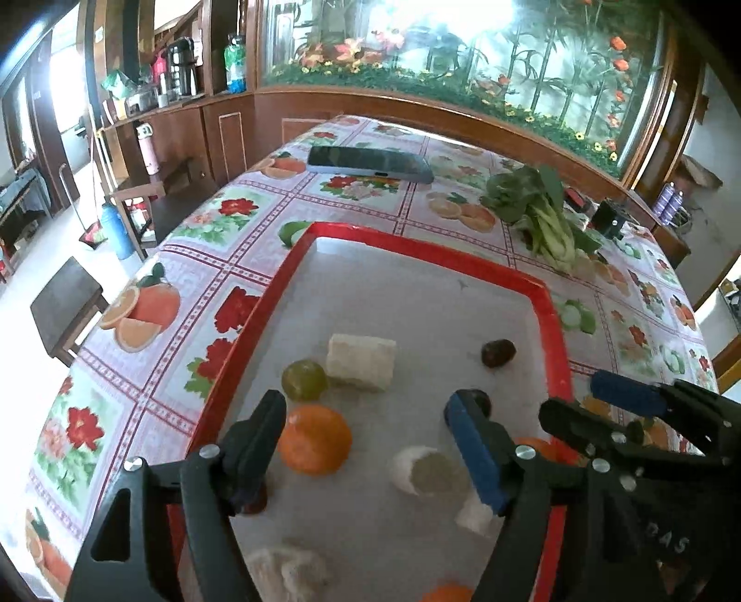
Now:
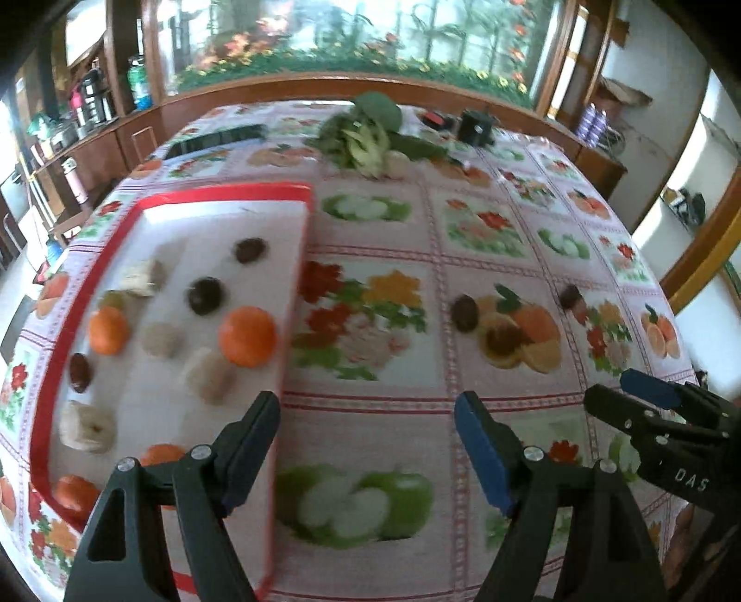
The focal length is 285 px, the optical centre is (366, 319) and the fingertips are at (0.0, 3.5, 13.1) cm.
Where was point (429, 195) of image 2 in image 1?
[601, 304]
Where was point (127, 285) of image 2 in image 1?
[342, 372]
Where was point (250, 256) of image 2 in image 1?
[499, 361]
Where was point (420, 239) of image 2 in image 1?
[606, 358]
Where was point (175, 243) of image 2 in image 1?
[377, 306]
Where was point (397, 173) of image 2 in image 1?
[579, 273]
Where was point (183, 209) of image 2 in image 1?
[380, 255]
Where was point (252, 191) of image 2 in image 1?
[479, 267]
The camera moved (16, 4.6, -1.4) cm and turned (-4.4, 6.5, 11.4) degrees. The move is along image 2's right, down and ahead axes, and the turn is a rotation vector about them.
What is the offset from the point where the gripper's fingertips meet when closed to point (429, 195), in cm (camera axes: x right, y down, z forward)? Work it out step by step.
Match in image 1: (601, 304)
Lens distortion: too large to triangulate
Depth by eye: about 28.3 cm
Right of the camera: about 6.8 cm
Down from the camera: about -13.4 cm
Offset = (right, down, depth) - fingertips = (6.8, -13.4, 28.3) - (0.0, 3.5, 13.1) = (6.8, -16.9, 15.2) cm
Would the fingertips close on that exact spot? no
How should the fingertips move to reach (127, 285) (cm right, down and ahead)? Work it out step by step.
Match in image 1: (342, 372)
Lens distortion: too large to triangulate
Depth by eye: about 16.2 cm
Right of the camera: about -18.5 cm
Down from the camera: about -2.6 cm
Offset = (right, down, depth) - fingertips = (-18.5, -2.6, 16.2) - (0.0, 3.5, 13.1) = (-18.5, -6.1, 3.1) cm
Would the fingertips close on that exact spot? no
